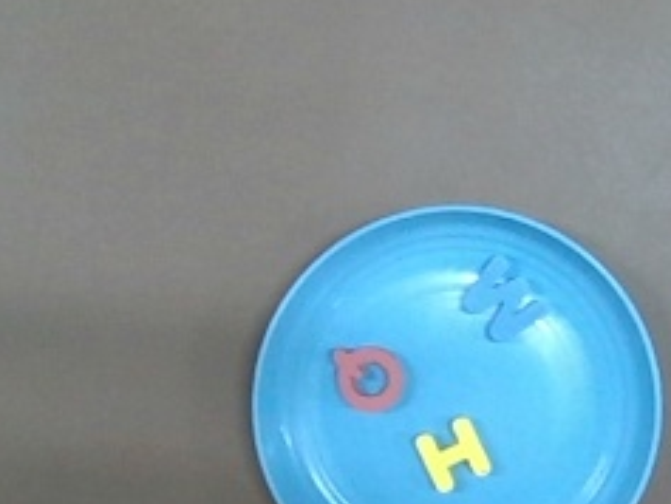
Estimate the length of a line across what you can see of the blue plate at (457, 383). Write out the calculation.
Actual size ≈ 19.8 cm
Opposite edges: (253, 407), (661, 407)
Size in pixels = 661 − 253 = 408 px
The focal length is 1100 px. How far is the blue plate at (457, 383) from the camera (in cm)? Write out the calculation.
Distance from the camera = focal length × actual size / size in pixels = 1100 × 19.8 / 408 = 53.4 cm
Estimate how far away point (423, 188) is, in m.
0.54
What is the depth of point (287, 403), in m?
0.54
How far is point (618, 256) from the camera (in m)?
0.55
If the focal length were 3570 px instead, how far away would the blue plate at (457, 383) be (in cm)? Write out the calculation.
Distance from the camera = focal length × actual size / size in pixels = 3570 × 19.8 / 408 = 173.2 cm
